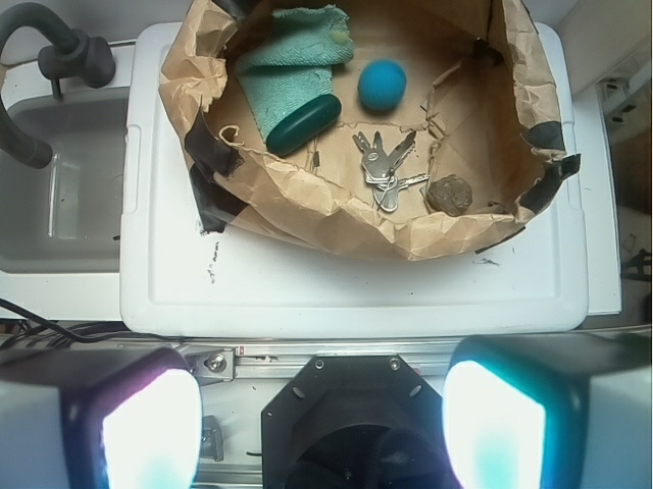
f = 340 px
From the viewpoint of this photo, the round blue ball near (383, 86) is 0.260m away.
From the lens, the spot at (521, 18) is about 0.192m away.
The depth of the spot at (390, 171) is 0.271m.
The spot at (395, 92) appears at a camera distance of 0.262m.
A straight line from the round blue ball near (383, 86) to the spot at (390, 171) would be 0.067m long.
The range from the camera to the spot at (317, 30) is 0.251m.
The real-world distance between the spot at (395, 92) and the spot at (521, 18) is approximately 0.097m.
